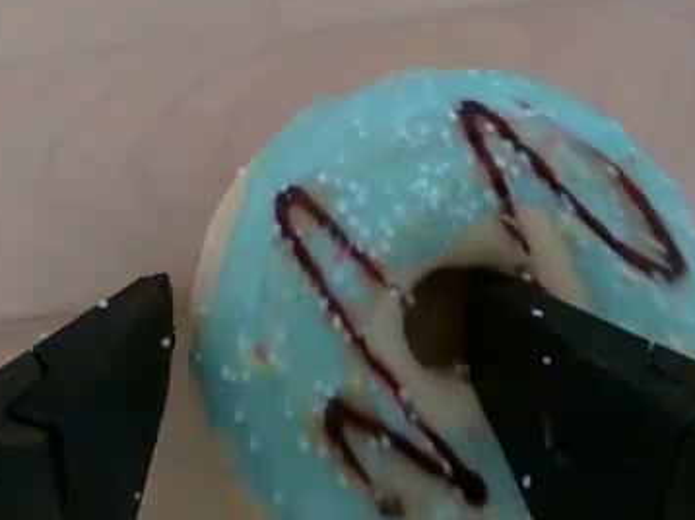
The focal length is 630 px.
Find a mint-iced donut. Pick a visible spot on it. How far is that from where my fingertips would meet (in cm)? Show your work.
Where the fingertips would meet: at (314, 288), depth ≈ 11.0 cm
Mint-iced donut: at (455, 167), depth ≈ 10.2 cm
Ahead = object depth - fingertip depth = 10.2 - 11.0 = -0.8 cm
Right of the fingertips ≈ 2.2 cm
Down from the fingertips ≈ -2.1 cm
Straight-line distance = √(ahead² + right² + down²) = √((-0.8)² + 2.2² + (-2.1)²) = 3.1 cm
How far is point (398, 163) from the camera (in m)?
0.101
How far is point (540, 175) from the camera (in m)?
0.103
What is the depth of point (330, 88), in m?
0.133
